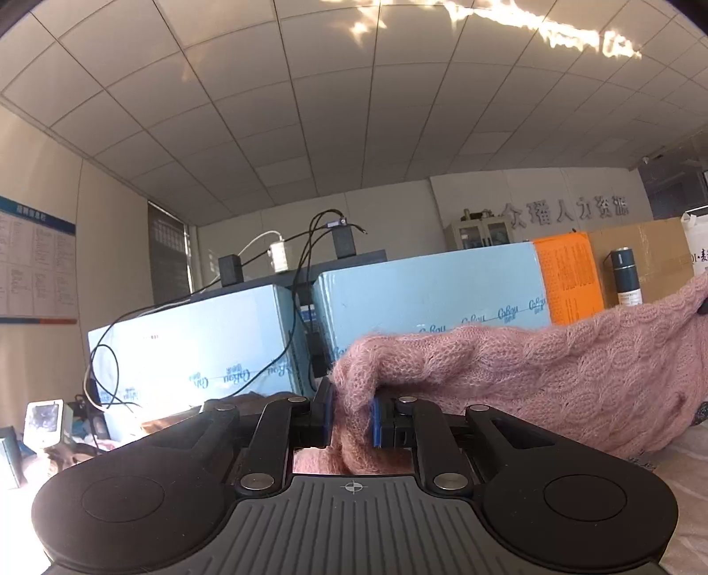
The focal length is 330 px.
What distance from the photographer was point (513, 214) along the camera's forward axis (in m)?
4.351

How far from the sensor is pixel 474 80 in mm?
2236

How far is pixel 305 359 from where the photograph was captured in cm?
63.0

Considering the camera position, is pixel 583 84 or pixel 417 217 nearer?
pixel 583 84

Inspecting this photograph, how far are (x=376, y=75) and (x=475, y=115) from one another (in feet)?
4.297

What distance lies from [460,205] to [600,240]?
3.974 m

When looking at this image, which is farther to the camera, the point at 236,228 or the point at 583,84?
the point at 236,228

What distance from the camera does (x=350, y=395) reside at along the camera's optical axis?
4.73 inches

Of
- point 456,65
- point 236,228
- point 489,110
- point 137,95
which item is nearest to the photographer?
point 137,95

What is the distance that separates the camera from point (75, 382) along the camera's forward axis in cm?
165.6

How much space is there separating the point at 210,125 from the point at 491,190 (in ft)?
12.606

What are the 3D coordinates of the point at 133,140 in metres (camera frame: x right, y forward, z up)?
(-1.848, 2.040, 1.370)

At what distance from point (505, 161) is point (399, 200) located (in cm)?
171.0

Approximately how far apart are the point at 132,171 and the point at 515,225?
15.960ft

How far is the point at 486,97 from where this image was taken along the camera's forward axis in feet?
8.216

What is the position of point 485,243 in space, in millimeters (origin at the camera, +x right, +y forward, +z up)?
(1670, 3975, 794)

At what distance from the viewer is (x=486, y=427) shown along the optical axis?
0.082 meters

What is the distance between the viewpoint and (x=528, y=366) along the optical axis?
135 mm

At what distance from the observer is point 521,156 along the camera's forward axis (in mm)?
3931

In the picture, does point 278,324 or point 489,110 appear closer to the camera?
point 278,324

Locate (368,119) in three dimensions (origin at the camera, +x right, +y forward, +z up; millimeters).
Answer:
(126, 2741, 1728)

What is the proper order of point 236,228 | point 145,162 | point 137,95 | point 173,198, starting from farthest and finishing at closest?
point 236,228 → point 173,198 → point 145,162 → point 137,95

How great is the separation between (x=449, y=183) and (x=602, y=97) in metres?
2.539
